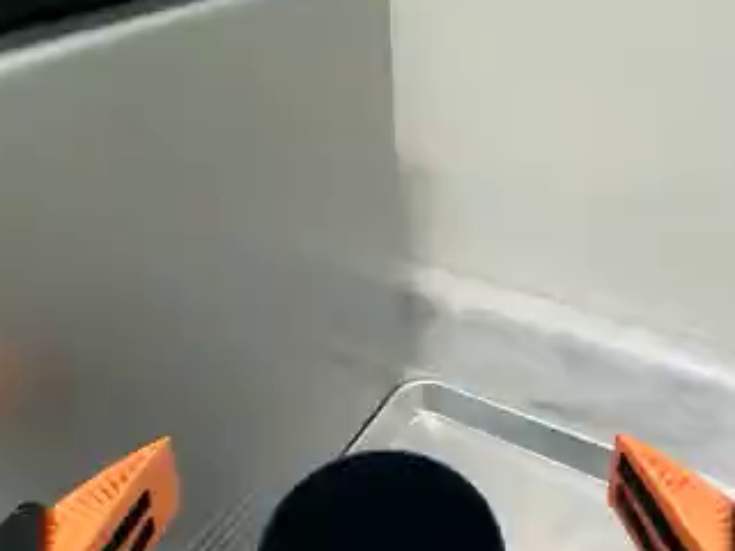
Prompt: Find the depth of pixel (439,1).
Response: ~35.0 cm

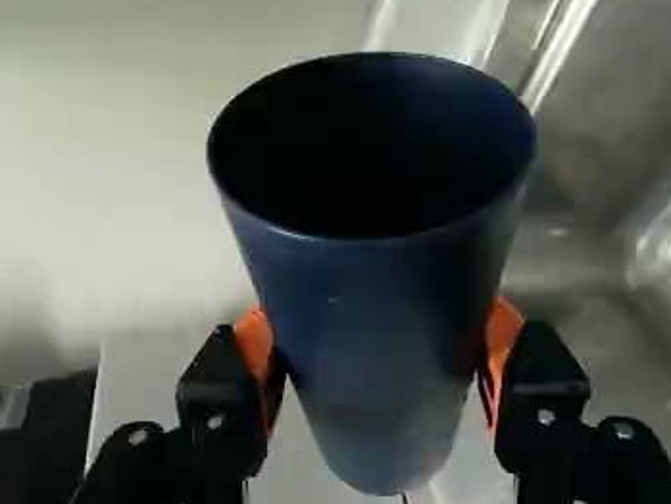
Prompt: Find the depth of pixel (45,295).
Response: ~57.1 cm

